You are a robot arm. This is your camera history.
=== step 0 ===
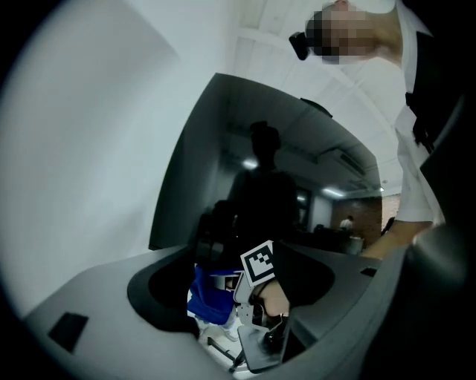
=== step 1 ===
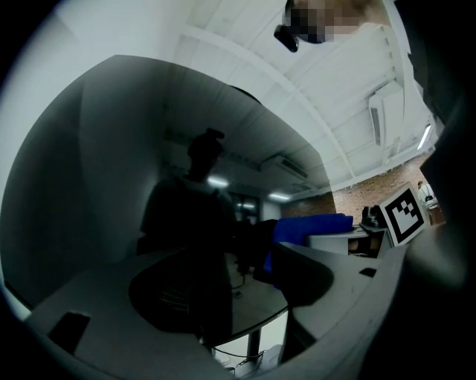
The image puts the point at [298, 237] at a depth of 18 centimetres.
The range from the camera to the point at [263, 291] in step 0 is 15 centimetres.
